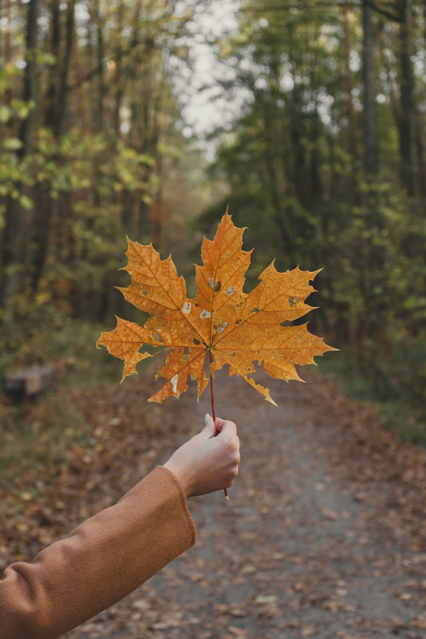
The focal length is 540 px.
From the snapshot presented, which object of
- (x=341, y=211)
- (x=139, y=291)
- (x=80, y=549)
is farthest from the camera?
(x=341, y=211)

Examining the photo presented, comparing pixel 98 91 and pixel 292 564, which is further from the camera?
pixel 98 91

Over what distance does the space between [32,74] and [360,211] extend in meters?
6.59

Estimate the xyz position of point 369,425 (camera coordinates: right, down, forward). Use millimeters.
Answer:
(2764, 1867, 9570)

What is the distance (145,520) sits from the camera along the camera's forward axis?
1.31 meters

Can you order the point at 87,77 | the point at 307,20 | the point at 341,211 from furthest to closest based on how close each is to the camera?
the point at 341,211 → the point at 307,20 → the point at 87,77

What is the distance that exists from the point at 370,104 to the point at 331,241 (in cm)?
418

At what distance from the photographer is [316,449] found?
28.3 ft

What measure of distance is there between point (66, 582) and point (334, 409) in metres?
10.4

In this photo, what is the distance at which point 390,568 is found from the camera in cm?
479

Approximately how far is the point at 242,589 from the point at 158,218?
83.7ft

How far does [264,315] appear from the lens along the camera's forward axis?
5.43ft

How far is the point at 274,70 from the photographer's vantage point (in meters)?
20.1

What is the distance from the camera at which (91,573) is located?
1242mm

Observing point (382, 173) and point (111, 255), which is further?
point (111, 255)

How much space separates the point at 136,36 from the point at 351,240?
7.39 meters

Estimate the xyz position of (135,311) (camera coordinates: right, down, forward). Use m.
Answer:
(-3.18, -0.34, 22.42)

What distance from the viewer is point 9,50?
50.2 ft

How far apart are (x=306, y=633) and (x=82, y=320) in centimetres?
1553

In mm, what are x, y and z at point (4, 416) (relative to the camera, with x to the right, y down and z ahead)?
(-3289, 1524, 8559)

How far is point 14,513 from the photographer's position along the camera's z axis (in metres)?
5.64

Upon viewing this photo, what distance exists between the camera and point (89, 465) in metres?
7.30
